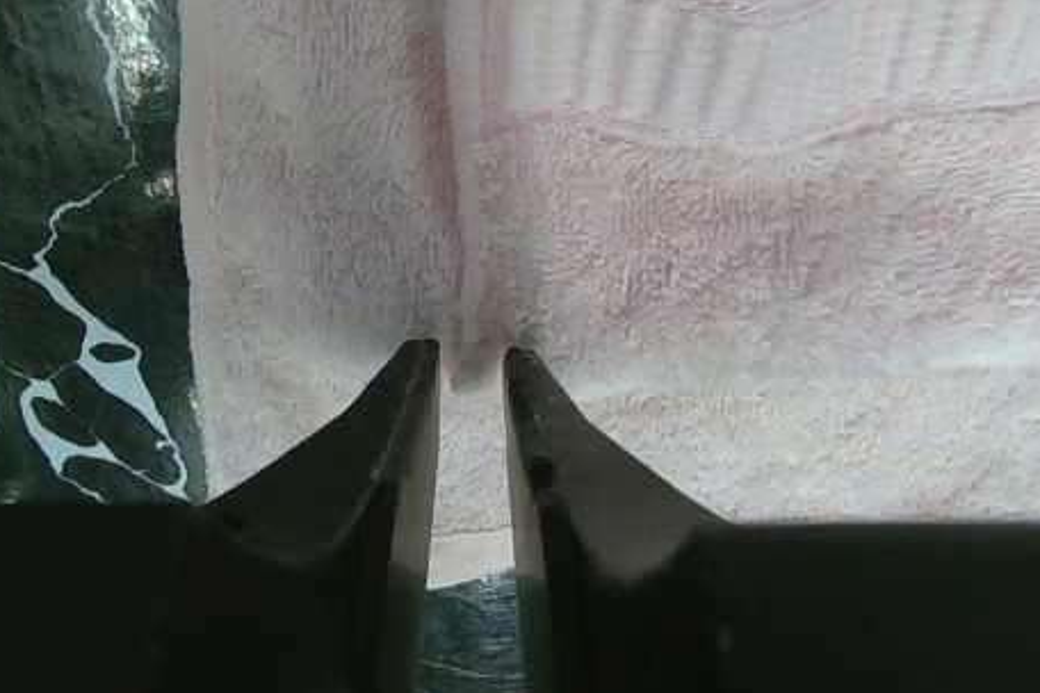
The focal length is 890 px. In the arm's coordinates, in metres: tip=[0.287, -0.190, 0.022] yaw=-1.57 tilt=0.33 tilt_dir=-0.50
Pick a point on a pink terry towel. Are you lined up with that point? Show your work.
Pink terry towel: pixel (735, 58)
Going straight down, the gripper lands at: (461, 331)
Gap right in the image ≈ 0.041 m
Gap up in the image ≈ 0.051 m
Image right, in the arm's axes = (cos(yaw), sin(yaw)) = (cos(-1.57), sin(-1.57)) = (0.001, -1.000)
Image up, in the arm's axes = (-sin(yaw), cos(yaw)) = (1.000, 0.001)
Move = gap right × image right + gap up × image up = 0.041 × (0.001, -1.000) + 0.051 × (1.000, 0.001) = (0.051, -0.041) m
New position = tip + move = (0.287, -0.190) + (0.051, -0.041) = (0.338, -0.231) m
Length of the move = √(0.051² + (-0.041)²) = 0.065 m
Lined up (within 0.02 m)? 0.065 ≥ 0.02, so no
